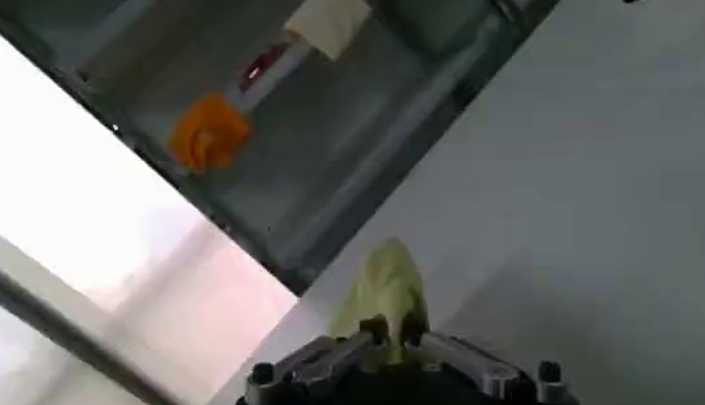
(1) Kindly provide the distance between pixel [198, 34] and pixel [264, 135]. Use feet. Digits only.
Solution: 1.3
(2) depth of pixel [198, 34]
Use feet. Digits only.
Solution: 4.7
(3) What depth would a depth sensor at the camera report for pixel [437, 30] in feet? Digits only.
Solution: 5.3
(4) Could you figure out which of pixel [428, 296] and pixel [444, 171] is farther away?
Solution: pixel [444, 171]
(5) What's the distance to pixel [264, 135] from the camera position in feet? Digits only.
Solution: 4.9
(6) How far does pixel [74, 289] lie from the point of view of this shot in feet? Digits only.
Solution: 5.1
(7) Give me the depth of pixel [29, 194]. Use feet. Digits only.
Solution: 4.9
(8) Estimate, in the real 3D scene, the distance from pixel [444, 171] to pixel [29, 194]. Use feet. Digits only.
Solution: 5.0
